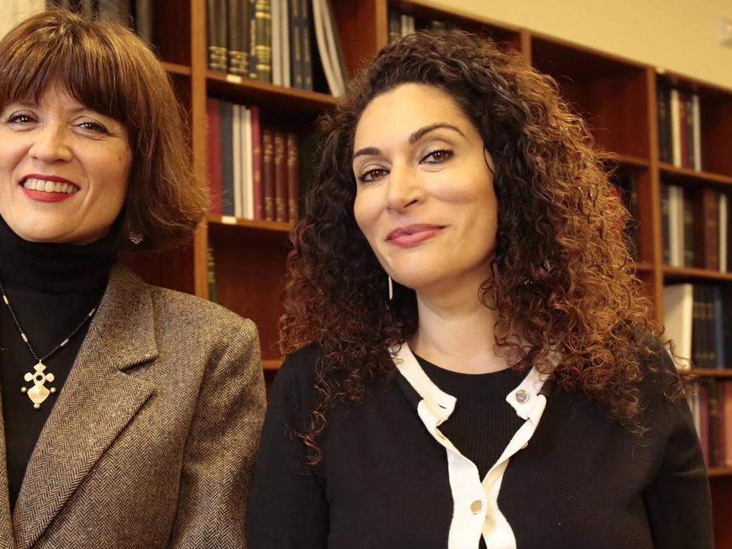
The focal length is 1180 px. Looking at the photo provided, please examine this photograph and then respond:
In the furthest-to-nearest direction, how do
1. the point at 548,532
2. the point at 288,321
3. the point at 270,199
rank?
the point at 270,199 > the point at 288,321 > the point at 548,532

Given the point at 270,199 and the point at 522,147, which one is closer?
the point at 522,147

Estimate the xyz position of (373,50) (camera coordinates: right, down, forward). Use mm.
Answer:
(22, -650, 3475)

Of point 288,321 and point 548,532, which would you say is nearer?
point 548,532

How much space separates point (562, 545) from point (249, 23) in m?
2.27

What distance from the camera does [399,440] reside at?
140 centimetres

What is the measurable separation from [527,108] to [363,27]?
2.07 m

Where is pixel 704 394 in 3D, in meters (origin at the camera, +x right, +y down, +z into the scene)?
(1.33, 0.47, 4.60)

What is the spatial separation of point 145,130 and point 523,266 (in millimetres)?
524

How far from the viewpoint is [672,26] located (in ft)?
17.0

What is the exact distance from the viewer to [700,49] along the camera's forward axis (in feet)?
17.4

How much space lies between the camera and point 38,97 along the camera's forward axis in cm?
150

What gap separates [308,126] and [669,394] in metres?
2.18

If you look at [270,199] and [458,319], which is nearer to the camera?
[458,319]

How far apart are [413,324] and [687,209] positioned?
3402 mm

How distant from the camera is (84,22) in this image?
5.06 feet

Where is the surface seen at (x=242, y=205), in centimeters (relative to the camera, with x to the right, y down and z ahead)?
(-33, -19, 322)

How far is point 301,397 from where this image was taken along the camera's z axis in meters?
1.46

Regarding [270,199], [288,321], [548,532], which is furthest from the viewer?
[270,199]

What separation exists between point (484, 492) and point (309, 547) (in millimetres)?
223

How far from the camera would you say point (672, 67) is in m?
5.16

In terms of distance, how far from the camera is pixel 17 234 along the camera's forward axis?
1.52 m

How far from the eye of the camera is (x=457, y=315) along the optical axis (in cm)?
149
